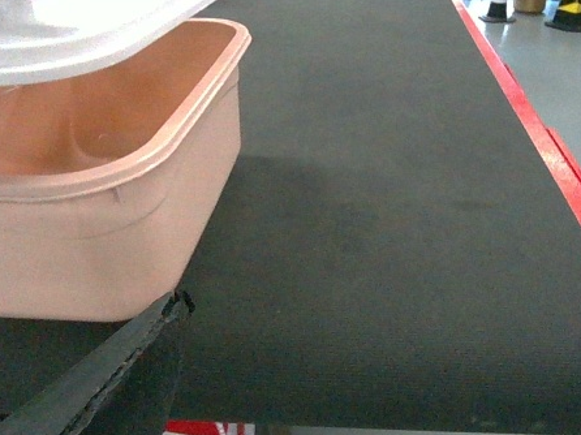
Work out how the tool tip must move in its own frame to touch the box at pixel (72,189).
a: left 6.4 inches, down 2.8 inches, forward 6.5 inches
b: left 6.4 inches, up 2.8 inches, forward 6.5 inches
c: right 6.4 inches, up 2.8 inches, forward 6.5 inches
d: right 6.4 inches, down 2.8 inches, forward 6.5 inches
a

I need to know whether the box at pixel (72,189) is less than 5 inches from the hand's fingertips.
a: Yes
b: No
b

